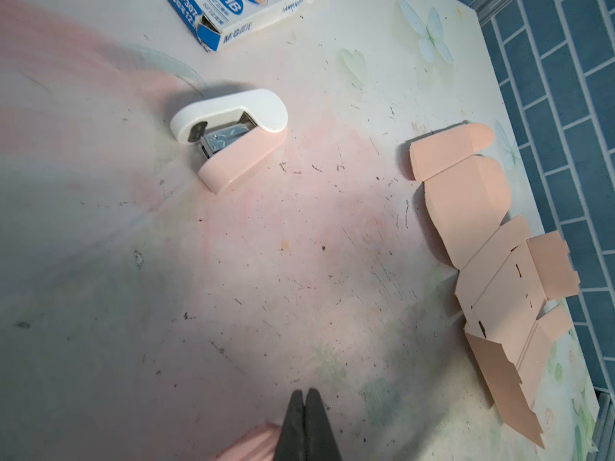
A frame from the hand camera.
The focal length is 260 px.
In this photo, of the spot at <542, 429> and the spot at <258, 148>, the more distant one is the spot at <542, 429>.
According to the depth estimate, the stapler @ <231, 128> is 155 mm from the camera.
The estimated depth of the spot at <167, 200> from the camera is 145 mm.
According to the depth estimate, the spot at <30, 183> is 117 mm from the camera.
